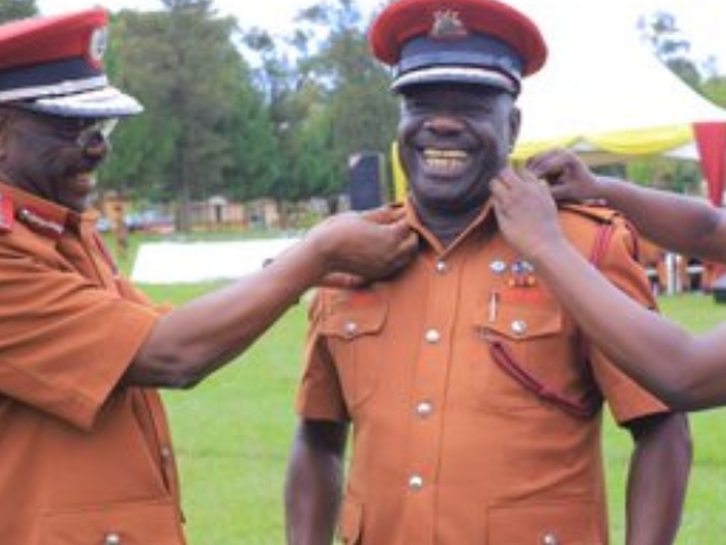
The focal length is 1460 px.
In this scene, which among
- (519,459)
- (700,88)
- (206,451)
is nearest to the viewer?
(519,459)

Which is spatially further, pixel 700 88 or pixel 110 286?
pixel 700 88

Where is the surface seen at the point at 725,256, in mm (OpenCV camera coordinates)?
(848, -38, 3394)

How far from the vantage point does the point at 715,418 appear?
385 inches

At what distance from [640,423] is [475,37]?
2.84 ft

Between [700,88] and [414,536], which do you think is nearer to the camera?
[414,536]

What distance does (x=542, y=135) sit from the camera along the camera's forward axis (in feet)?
64.6

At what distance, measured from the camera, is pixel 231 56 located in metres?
63.9

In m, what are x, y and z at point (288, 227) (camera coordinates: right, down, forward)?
(-3.23, -1.94, 63.68)

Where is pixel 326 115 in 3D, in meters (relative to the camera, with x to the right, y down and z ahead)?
(-1.77, -7.61, 70.97)

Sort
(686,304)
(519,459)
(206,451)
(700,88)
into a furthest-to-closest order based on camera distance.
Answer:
(700,88), (686,304), (206,451), (519,459)

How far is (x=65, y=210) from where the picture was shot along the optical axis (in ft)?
10.6

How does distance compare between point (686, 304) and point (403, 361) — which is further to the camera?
point (686, 304)

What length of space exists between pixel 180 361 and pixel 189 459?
238 inches

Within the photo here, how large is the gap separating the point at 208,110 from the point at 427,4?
5991cm

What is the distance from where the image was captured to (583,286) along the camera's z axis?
8.42 feet

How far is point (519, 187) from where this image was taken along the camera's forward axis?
2841mm

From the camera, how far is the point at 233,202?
72.5 m

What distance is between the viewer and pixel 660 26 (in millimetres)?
78229

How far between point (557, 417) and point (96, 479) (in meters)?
0.97

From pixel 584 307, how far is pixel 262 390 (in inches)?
366

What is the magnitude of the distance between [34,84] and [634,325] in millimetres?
1422

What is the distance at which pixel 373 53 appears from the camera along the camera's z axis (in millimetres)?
3335
